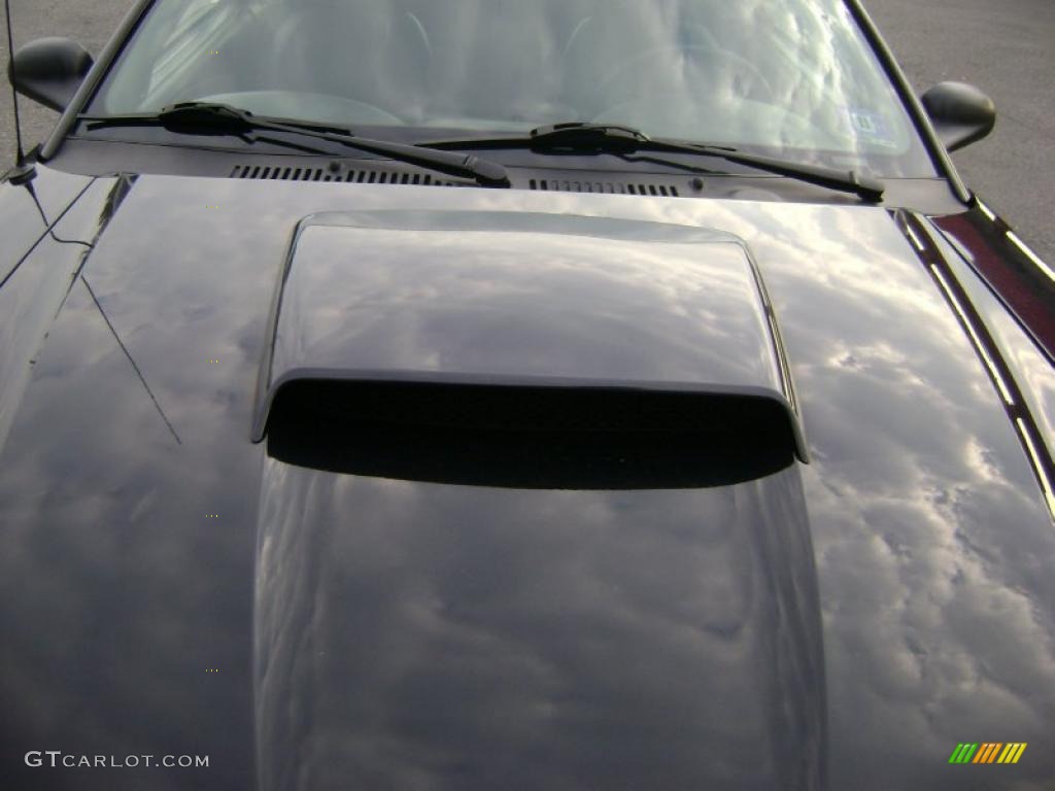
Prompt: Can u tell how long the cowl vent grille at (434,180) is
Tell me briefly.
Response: About 65 cm.

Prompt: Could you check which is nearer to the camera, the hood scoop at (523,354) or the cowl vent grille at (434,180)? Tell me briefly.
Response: I'd say the hood scoop.

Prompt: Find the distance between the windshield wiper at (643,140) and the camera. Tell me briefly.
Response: 267 cm, roughly.

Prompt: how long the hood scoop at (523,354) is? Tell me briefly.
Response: Probably 62 cm.

